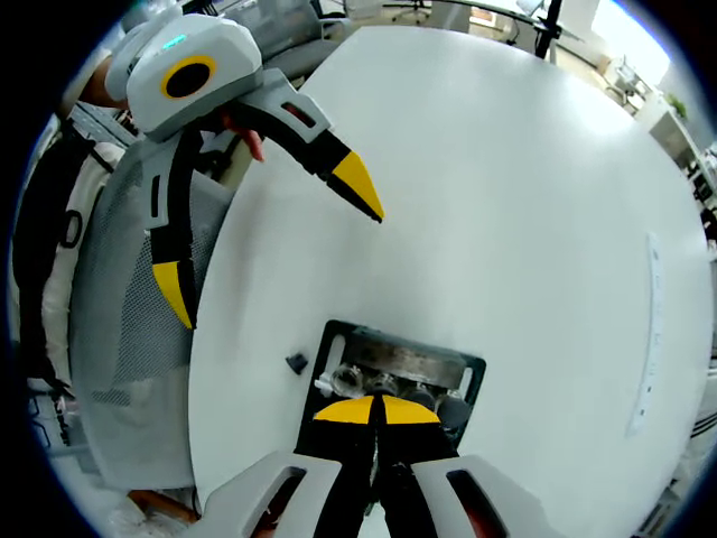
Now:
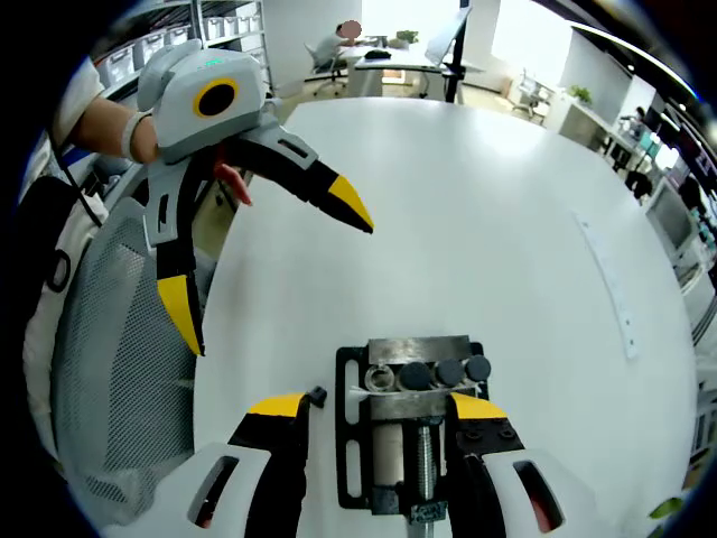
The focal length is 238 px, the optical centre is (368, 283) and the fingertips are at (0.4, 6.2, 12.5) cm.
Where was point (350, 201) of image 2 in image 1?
[356, 185]
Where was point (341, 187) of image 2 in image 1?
[349, 167]
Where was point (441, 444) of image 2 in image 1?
[376, 452]
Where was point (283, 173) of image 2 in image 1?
[288, 140]
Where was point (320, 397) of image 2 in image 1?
[299, 366]
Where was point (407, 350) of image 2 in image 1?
[388, 358]
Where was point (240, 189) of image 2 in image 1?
[253, 144]
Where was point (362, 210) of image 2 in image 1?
[372, 195]
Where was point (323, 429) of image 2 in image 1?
[296, 395]
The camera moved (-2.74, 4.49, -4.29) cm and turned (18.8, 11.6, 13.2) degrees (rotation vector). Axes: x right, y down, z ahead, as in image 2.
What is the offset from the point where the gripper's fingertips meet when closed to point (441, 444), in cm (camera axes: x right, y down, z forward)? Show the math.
In image 1: (376, 452)
Lens distortion: significant, but it mostly cancels in the depth
With the camera's turn undone = (376, 452) rotated by (-18.8, -11.6, -13.2) degrees = (386, 607)
Disparity in y = 607 − 444 = 163 px
Pixels from centre = 607 − 283 = 324 px
Depth = (focal length × move down − pixels from centre × move ahead) ÷ disparity = (238 × 4.49 − 324 × (-4.29)) ÷ 163 = (1068.62 − (-1389.96)) ÷ 163 = 2458.58 ÷ 163 = 15.1 cm
Right of the camera ≈ 5.8 cm
Down from the camera ≈ 12.7 cm
From the fingertips = (right, down, depth) − fingertips = (5.8, 12.7, 15.1) − (0.4, 6.2, 12.5) = (5.4, 6.5, 2.6) cm
If I closed now, would that point be between the fingertips? no
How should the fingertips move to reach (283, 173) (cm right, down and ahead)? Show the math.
In image 1: (288, 140)
Lens distortion: too large to triangulate
Depth ≈ 15.8 cm
Right of the camera ≈ -6.4 cm
Down from the camera ≈ -8.4 cm
From the fingertips = (right, down, depth) − fingertips = (-6.4, -8.4, 15.8) − (0.4, 6.2, 12.5) = (-6.8, -14.6, 3.3) cm
If I closed now, would that point be between the fingertips? no
